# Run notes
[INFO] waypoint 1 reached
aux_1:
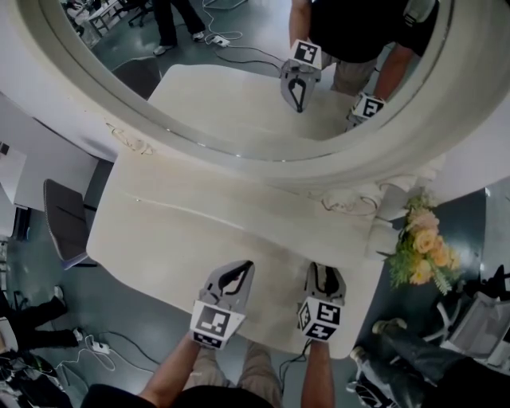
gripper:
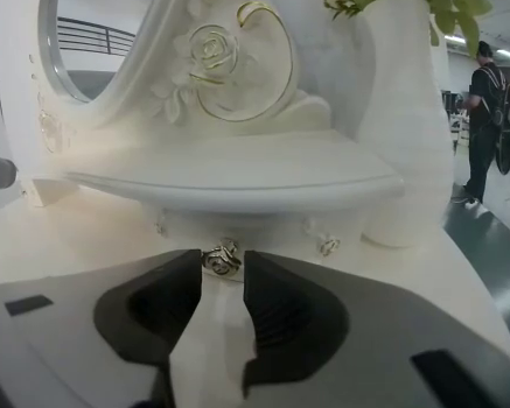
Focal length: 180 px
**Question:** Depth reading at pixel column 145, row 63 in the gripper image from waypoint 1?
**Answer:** 0.147 meters.

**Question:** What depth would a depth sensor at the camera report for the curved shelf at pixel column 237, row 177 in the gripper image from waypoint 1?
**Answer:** 0.091 meters.

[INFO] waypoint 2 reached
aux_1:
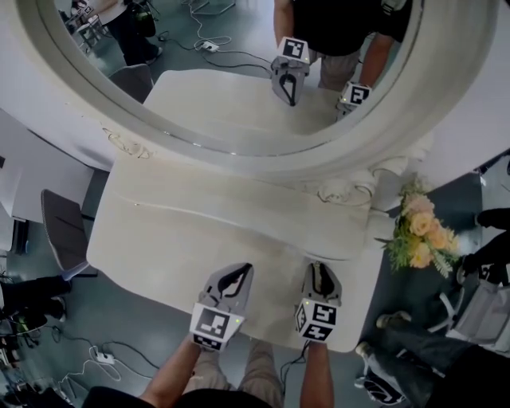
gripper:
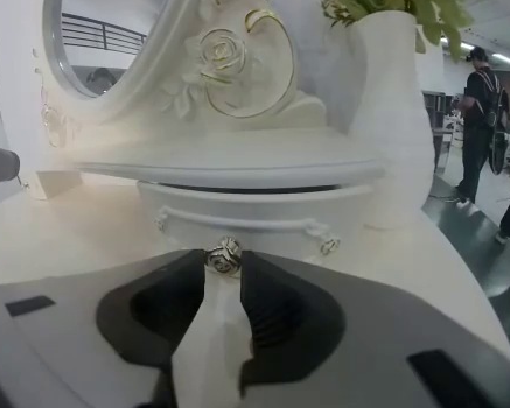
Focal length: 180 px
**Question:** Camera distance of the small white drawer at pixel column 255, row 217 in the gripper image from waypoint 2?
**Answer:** 0.114 meters.

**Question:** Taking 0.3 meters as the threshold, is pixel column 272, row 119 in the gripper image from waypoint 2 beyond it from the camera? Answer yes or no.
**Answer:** No.

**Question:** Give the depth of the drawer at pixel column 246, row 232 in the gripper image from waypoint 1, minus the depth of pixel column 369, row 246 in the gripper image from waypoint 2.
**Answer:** -0.042 meters.

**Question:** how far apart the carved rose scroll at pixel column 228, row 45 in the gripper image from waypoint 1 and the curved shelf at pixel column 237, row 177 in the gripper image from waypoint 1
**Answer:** 0.145 meters.

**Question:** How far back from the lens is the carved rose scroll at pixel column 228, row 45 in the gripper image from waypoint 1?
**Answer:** 0.127 meters.

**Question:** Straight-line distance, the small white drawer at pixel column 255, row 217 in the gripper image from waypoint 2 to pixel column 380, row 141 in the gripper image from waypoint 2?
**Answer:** 0.132 meters.

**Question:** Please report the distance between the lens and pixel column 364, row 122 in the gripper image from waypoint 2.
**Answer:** 0.148 meters.

